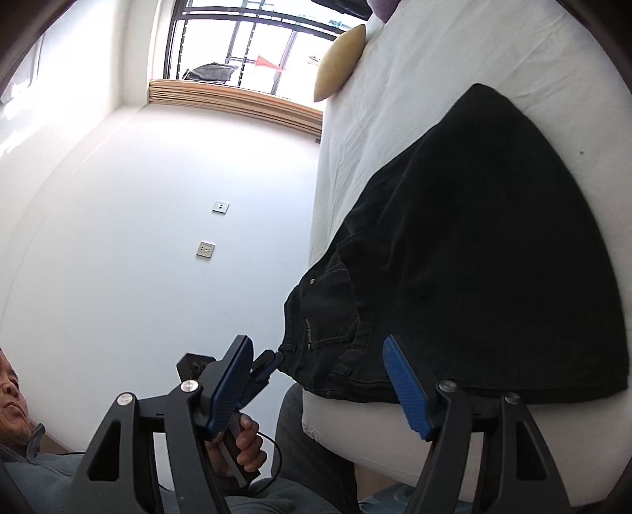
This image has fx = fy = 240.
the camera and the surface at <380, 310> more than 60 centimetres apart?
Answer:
no
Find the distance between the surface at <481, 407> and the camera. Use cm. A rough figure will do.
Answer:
7 centimetres
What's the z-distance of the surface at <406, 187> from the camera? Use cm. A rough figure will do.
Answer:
19 centimetres
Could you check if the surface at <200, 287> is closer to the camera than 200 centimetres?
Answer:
yes
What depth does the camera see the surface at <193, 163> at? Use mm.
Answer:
1442 millimetres
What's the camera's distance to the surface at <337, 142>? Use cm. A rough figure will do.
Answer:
60 centimetres
